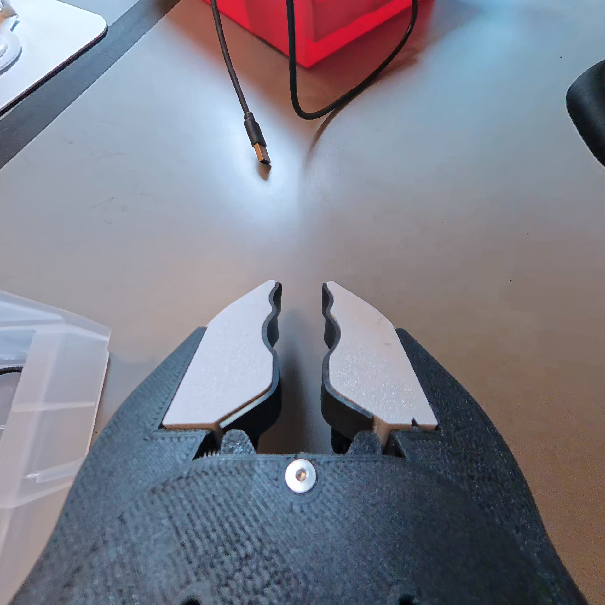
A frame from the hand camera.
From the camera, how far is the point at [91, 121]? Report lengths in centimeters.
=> 23.0 cm
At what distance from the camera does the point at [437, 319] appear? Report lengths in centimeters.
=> 15.6 cm
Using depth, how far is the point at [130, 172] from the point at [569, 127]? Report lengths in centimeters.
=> 35.2 cm
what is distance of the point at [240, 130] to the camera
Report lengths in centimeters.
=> 21.8 cm
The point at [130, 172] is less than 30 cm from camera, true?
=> yes
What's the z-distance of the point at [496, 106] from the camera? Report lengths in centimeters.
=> 21.2 cm
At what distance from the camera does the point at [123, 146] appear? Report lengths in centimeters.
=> 21.7 cm
